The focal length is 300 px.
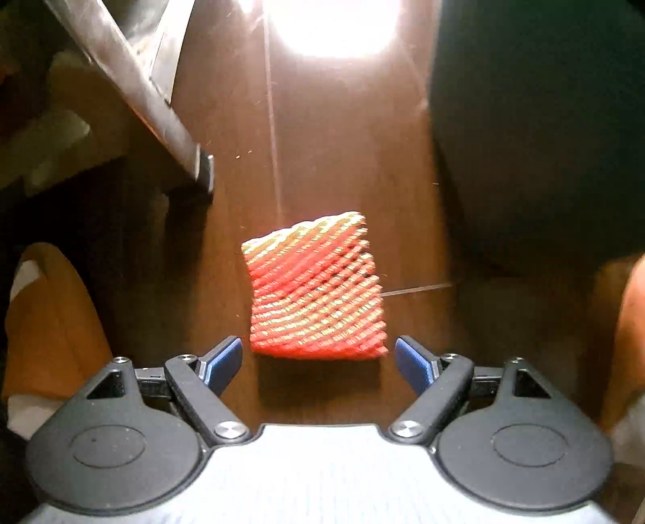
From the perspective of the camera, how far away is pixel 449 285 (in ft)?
0.69

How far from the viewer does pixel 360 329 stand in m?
0.18

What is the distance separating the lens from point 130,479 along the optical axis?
3.6 centimetres

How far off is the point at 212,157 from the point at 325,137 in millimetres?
97

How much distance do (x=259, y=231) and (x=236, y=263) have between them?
0.03m

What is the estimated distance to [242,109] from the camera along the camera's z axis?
24.0 centimetres

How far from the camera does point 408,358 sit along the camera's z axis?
0.11 metres

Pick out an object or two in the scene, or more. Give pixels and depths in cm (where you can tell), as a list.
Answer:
- red woven square [316, 288]
- dark wood floor [322, 133]: 23.2 cm
- metal furniture leg [161, 109]

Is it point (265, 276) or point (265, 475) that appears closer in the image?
point (265, 475)

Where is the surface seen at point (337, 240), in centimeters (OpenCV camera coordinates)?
(1.3, -1.7, 19.0)

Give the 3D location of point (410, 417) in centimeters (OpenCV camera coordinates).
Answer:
(2.2, 3.5, 6.1)

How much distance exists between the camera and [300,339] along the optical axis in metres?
0.19

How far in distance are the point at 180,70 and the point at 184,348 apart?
0.940ft

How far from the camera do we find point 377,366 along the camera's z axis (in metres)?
0.20

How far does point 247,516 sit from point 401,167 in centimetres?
23.8

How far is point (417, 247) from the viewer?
0.21m

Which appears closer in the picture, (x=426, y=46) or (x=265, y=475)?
(x=265, y=475)
